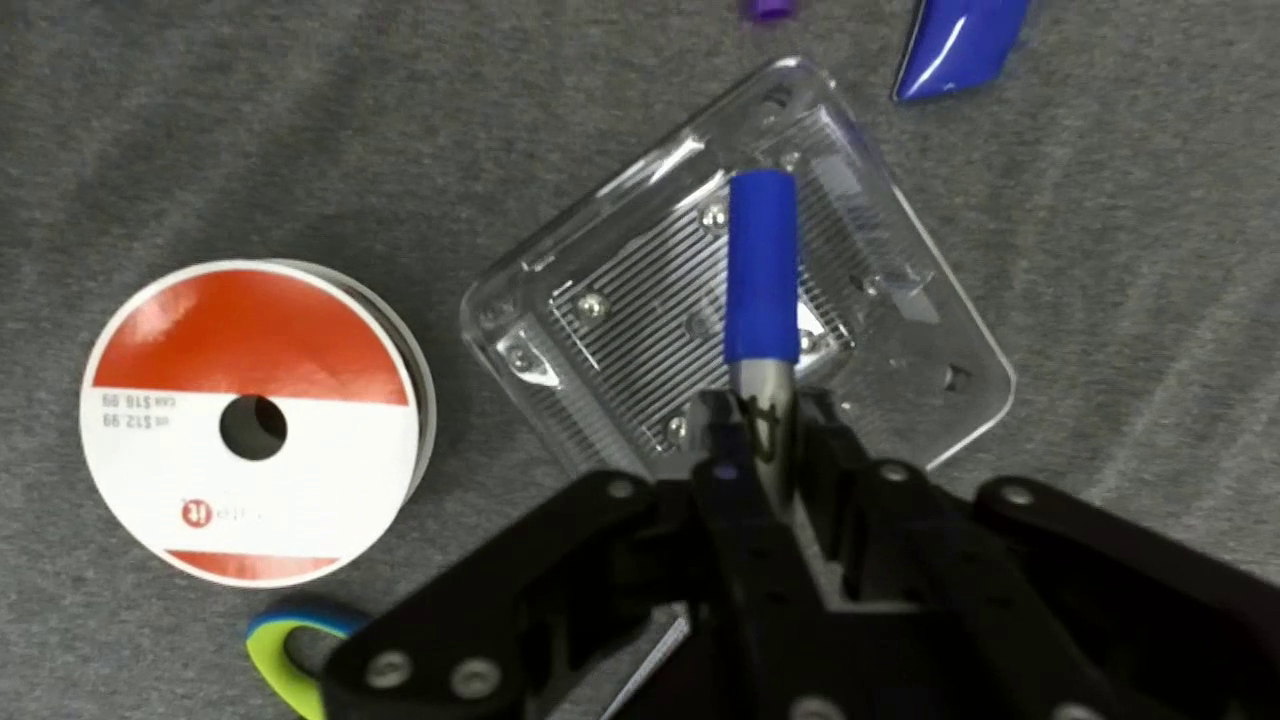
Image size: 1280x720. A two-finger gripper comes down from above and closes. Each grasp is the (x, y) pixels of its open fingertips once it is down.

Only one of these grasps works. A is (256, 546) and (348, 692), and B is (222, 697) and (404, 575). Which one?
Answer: B

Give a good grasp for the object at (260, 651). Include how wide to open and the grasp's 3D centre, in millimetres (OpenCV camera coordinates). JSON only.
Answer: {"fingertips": [[225, 644], [382, 595]], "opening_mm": 56, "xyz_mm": [-114, 87, 249]}

